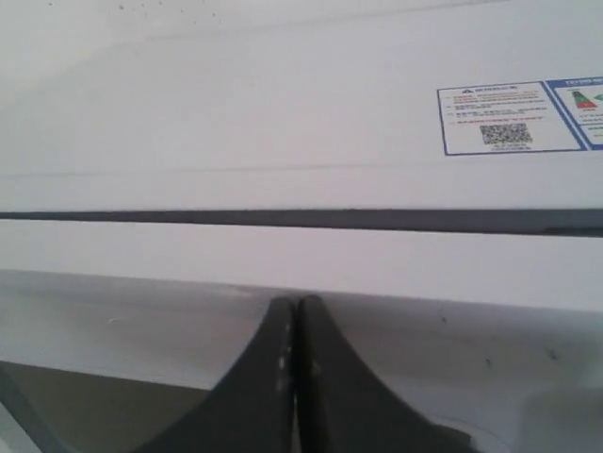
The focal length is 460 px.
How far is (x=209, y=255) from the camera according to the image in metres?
0.13

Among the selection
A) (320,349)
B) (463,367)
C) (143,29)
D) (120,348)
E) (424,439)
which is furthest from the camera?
(143,29)

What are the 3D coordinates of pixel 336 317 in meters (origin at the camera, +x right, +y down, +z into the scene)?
(0.009, 0.028, 0.119)

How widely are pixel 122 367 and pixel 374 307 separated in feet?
0.32

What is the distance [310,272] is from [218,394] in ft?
0.16

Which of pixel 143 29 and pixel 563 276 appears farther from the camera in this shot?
pixel 143 29

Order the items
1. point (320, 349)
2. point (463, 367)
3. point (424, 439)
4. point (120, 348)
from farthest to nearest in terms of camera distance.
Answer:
point (120, 348) > point (463, 367) > point (320, 349) > point (424, 439)

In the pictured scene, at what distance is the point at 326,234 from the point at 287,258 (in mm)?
13

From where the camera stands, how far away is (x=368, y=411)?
70 millimetres

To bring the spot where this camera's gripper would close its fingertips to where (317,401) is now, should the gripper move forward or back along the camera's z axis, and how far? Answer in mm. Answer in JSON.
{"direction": "back", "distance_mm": 46}

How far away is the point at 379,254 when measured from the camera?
120mm

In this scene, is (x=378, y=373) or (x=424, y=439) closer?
(x=424, y=439)

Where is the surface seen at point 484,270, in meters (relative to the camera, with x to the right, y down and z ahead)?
(0.044, 0.015, 0.110)

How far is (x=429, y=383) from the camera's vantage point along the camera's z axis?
12.3cm

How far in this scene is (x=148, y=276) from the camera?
12.9cm

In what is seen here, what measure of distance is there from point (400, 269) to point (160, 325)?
7.5 centimetres

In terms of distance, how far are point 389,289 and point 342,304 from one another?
1.3 cm

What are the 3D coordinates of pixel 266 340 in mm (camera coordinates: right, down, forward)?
(-7, 26, 93)

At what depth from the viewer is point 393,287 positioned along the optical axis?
0.364 ft

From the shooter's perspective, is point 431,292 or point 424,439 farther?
point 431,292

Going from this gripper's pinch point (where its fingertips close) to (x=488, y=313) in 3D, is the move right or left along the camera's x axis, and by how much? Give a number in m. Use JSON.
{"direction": "right", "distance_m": 0.043}

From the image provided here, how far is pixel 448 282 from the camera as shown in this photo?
0.11 m

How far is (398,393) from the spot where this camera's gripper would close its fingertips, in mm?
34

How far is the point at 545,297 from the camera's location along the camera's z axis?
0.10 metres

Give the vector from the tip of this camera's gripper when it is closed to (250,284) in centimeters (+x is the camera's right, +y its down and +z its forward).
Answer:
(-1.2, -1.2, 0.0)

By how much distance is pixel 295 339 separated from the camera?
0.323ft
